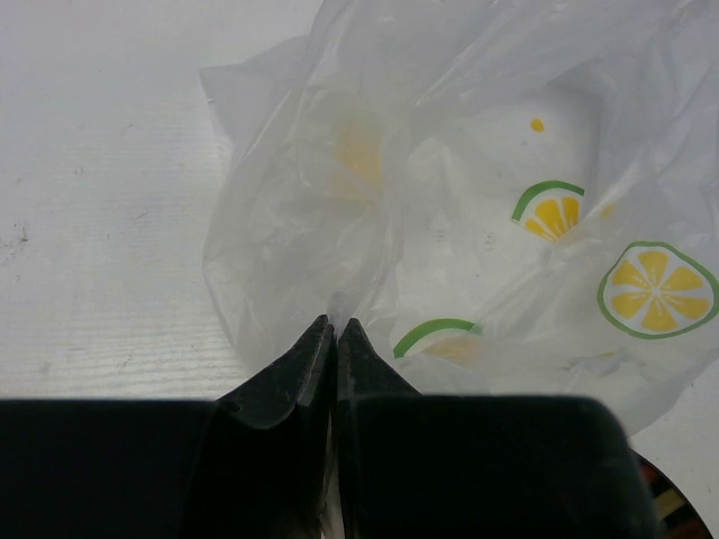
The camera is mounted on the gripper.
What's the depth to the spot at (100, 224) (cm)? -> 25 centimetres.
Could you estimate how far the white table seen at (101, 225) is from the camera (cm)? -> 25 centimetres.
Does the spot at (51, 340) or the plastic bag seen at (471, 167) sit farther from the camera? -> The plastic bag seen at (471, 167).
Say the depth of the spot at (94, 267). [cm] -> 24 centimetres.
If I'm looking through this camera, how far away is the spot at (399, 193) (cm)? -> 30 centimetres.
